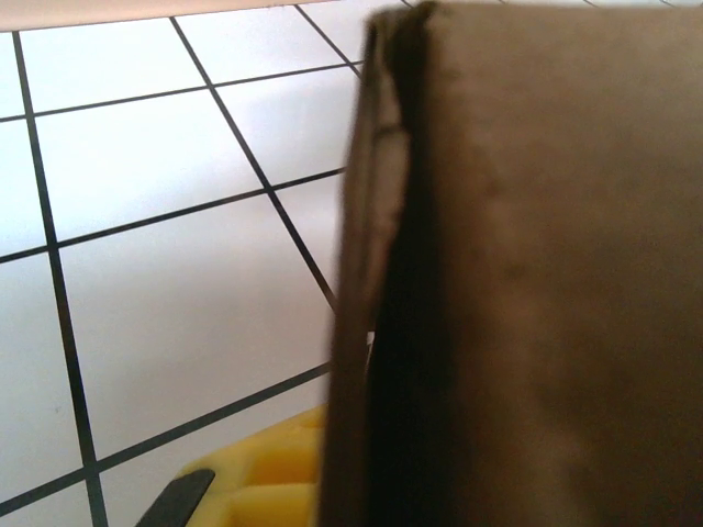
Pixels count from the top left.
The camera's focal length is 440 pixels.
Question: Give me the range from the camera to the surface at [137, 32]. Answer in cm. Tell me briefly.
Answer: Looking through the camera, the surface at [137, 32] is about 30.2 cm away.

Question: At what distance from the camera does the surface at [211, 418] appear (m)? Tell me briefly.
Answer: The depth of the surface at [211, 418] is 0.152 m.

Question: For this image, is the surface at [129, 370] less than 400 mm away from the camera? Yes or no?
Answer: yes

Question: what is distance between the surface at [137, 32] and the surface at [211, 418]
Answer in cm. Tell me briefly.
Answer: The distance separating the surface at [137, 32] and the surface at [211, 418] is roughly 28.3 cm.

